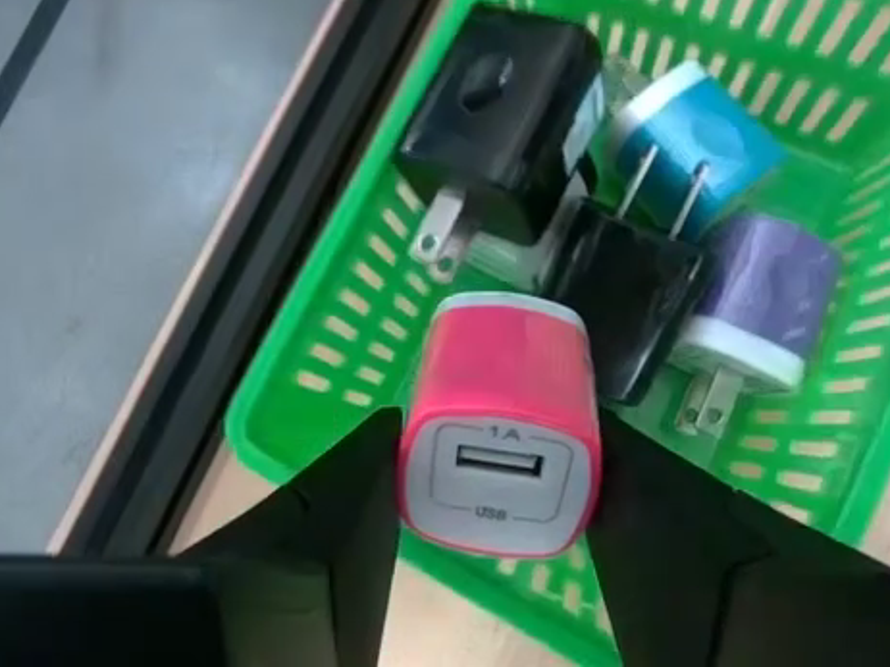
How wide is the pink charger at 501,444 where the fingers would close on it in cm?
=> 2.7 centimeters
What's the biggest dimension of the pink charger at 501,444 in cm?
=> 4.3 centimeters
